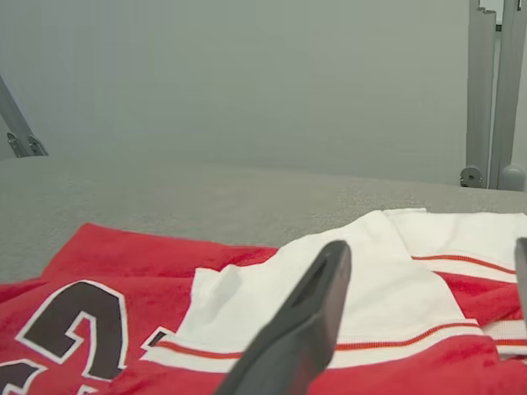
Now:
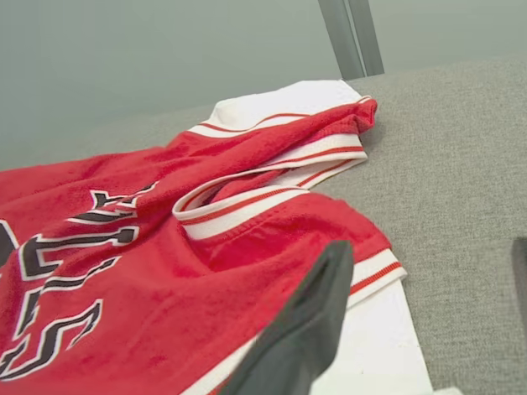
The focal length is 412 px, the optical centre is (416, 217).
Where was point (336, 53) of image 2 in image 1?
[468, 140]
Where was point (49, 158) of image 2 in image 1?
[176, 206]
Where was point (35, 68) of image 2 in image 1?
[172, 78]
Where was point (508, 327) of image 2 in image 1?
out of view
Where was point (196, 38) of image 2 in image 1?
[334, 90]
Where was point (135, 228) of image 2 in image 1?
hidden
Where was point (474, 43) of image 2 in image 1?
out of view
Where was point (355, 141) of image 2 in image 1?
out of view
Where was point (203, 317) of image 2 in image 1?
out of view
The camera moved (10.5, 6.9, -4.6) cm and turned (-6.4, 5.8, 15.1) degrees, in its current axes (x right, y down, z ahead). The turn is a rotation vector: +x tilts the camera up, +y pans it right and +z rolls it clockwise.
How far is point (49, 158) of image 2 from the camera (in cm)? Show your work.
Match in image 1: (176, 206)
Lens distortion: too large to triangulate
Estimated depth ≈ 38.6 cm
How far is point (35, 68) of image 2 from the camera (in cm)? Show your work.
Match in image 1: (172, 78)
Lens distortion: too large to triangulate
Estimated depth ≈ 69.6 cm
